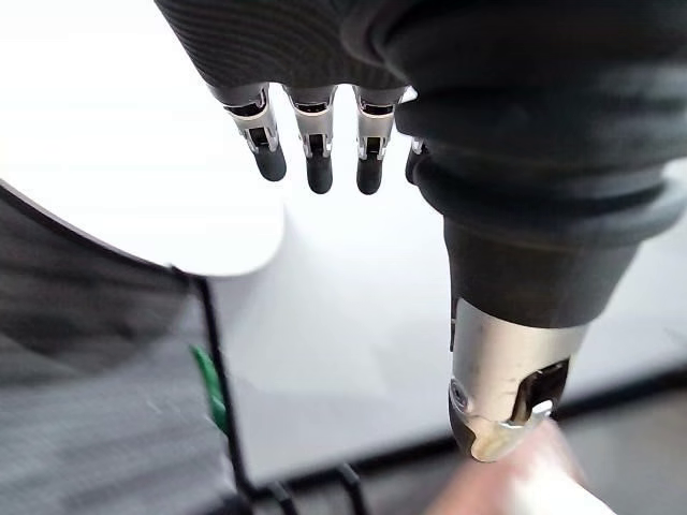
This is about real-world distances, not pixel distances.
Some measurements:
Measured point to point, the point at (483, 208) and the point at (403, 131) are 2.3 cm apart.
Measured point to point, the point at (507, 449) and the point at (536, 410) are 2.1 cm apart.
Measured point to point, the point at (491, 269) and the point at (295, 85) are 7.0 cm apart.
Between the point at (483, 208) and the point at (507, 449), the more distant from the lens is the point at (507, 449).
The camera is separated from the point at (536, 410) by 8.8 cm.
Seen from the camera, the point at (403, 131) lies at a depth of 6.6 cm.
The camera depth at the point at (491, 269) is 7.1 cm.
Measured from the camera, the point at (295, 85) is 8.9 cm away.
